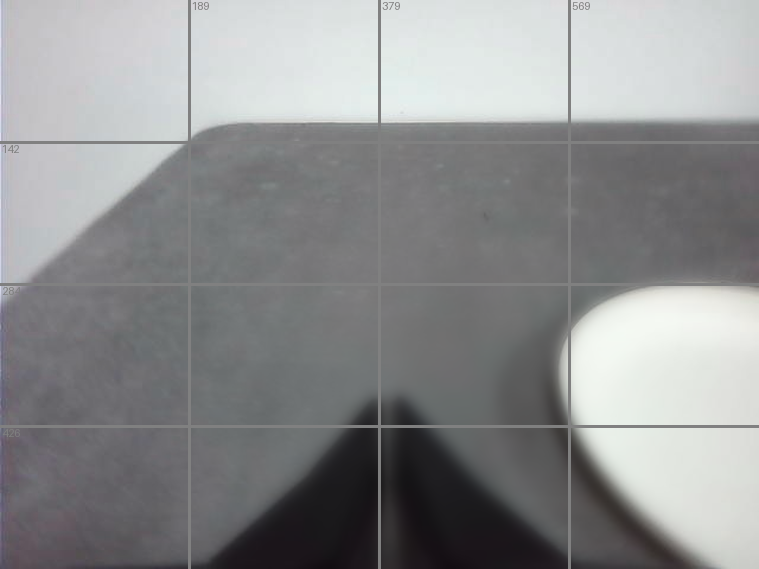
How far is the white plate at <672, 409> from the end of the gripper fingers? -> 8.5 inches
